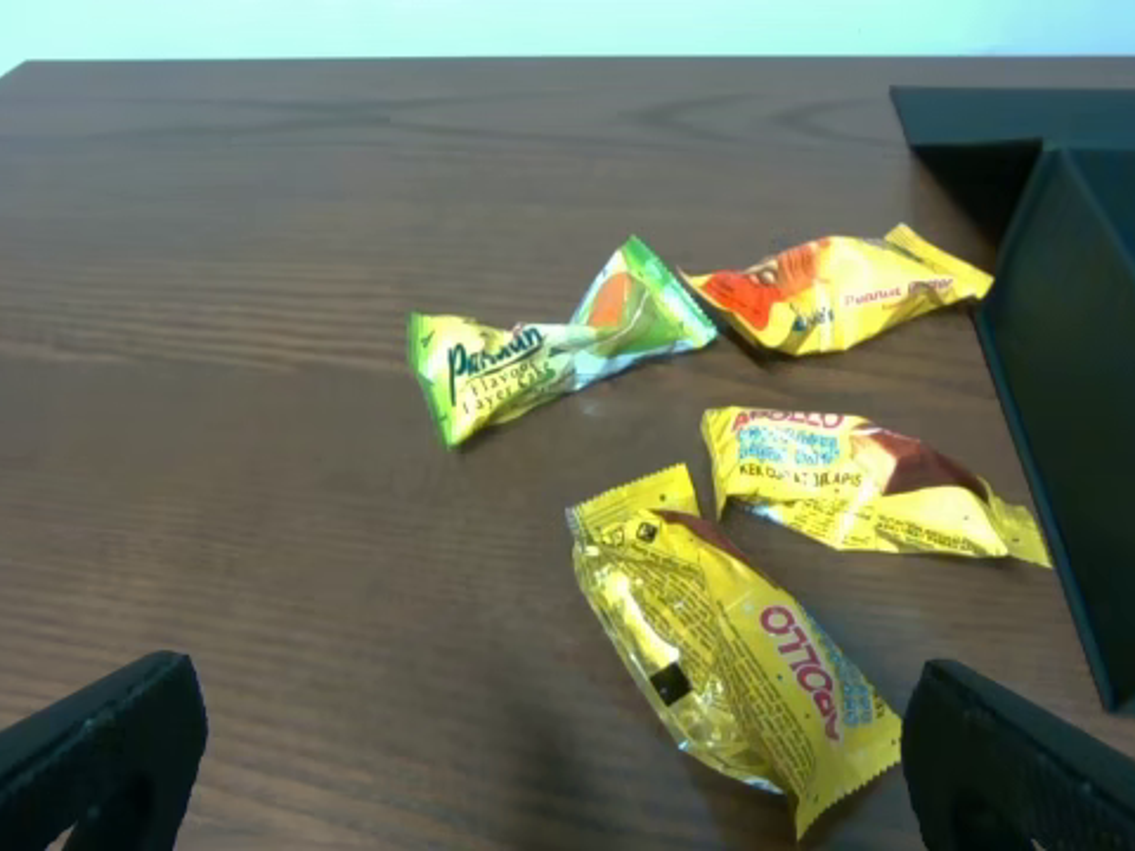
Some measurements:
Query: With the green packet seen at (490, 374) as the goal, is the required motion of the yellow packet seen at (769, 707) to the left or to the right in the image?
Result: Left
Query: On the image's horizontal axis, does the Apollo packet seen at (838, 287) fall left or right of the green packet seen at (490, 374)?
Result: Right
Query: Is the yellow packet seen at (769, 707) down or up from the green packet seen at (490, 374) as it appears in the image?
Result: Down
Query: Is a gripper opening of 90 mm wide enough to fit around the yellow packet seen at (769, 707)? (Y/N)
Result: Y
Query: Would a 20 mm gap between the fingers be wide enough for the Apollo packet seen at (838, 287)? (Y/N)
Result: N
